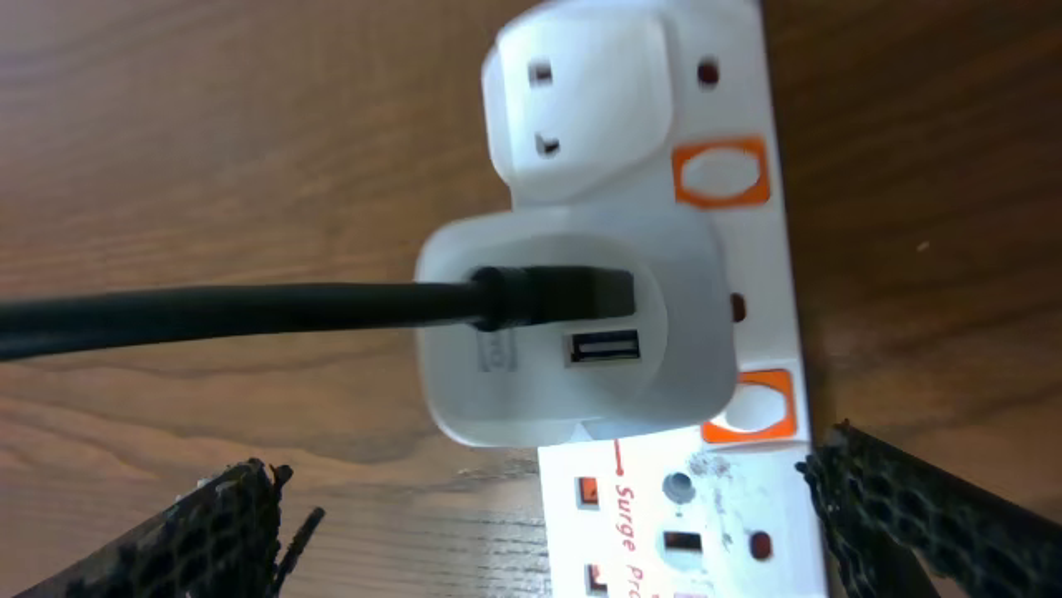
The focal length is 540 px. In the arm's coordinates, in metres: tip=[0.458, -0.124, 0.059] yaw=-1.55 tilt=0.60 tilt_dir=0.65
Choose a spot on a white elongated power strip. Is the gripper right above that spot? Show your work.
White elongated power strip: at (681, 514)
Where the gripper would land: (593, 440)
Offset right in the image ≈ 0.022 m
Offset up in the image ≈ -0.015 m
Image right, in the arm's axes = (cos(yaw), sin(yaw)) = (cos(-1.55), sin(-1.55)) = (0.021, -1.000)
Image up, in the arm's axes = (-sin(yaw), cos(yaw)) = (1.000, 0.021)
Move = offset right × image right + offset up × image up = 0.022 × (0.021, -1.000) + (-0.015) × (1.000, 0.021) = (-0.015, -0.022) m
Target = tip + move = (0.458, -0.124) + (-0.015, -0.022) = (0.443, -0.146) m
Length of the move = √((-0.015)² + (-0.022)²) = 0.027 m
Lined up (within 0.02 m)? 0.027 ≥ 0.02, so no
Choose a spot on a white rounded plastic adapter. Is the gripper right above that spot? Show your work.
White rounded plastic adapter: at (515, 397)
Where the gripper would land: (593, 440)
Offset right in the image ≈ -0.007 m
Offset up in the image ≈ 0.014 m
Image right, in the arm's axes = (cos(yaw), sin(yaw)) = (cos(-1.55), sin(-1.55)) = (0.021, -1.000)
Image up, in the arm's axes = (-sin(yaw), cos(yaw)) = (1.000, 0.021)
Move = offset right × image right + offset up × image up = -0.007 × (0.021, -1.000) + 0.014 × (1.000, 0.021) = (0.014, 0.007) m
Target = tip + move = (0.458, -0.124) + (0.014, 0.007) = (0.472, -0.117) m
Length of the move = √(0.014² + 0.007²) = 0.016 m
Lined up (within 0.02 m)? 0.016 < 0.02, so yes
